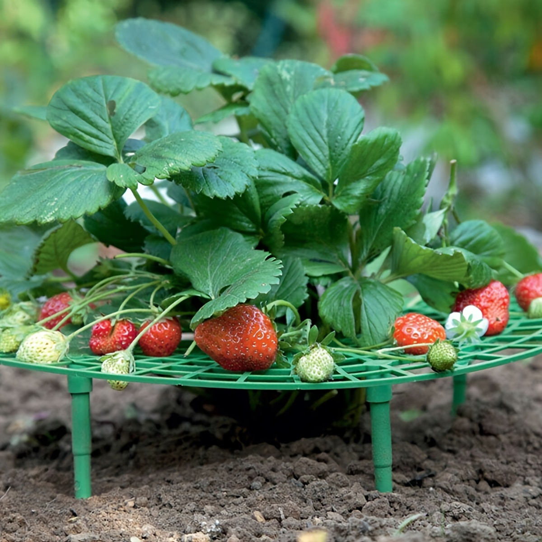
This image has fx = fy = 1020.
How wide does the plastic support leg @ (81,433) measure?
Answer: That'd be about 10 millimetres.
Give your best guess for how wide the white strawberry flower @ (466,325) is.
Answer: 24 millimetres, roughly.
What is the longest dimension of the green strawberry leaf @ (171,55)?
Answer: Maybe 87 millimetres.
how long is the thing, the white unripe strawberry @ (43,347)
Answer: I'd say 29 millimetres.
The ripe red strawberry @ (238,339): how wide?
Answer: That'd be about 35 millimetres.
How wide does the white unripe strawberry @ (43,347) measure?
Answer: 17 millimetres or so.
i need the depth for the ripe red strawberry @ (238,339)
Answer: Estimated at 529 millimetres.
